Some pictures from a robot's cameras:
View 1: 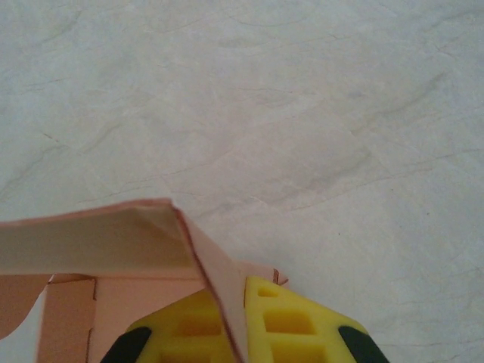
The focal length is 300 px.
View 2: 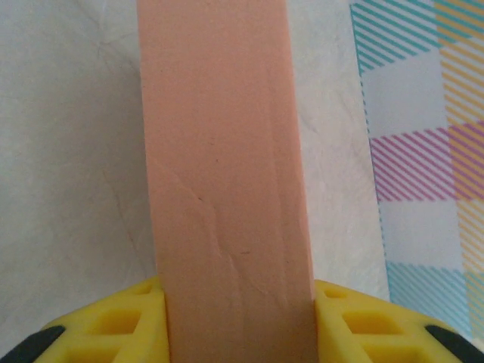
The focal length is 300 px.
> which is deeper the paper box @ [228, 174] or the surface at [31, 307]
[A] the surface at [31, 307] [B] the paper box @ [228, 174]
[A] the surface at [31, 307]
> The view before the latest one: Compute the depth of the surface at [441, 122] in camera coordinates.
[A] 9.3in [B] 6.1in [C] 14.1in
[A] 9.3in
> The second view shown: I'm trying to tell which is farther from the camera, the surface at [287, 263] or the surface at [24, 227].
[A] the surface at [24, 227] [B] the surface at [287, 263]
[A] the surface at [24, 227]
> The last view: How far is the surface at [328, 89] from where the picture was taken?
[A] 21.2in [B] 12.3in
[B] 12.3in
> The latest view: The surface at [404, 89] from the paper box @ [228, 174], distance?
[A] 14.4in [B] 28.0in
[A] 14.4in
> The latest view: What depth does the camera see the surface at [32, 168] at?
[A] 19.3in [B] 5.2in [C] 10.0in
[B] 5.2in
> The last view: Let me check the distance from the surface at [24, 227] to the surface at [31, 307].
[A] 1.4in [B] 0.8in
[A] 1.4in
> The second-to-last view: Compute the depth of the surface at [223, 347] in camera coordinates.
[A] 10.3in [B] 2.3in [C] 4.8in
[B] 2.3in
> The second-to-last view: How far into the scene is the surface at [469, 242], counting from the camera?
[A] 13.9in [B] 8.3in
[B] 8.3in
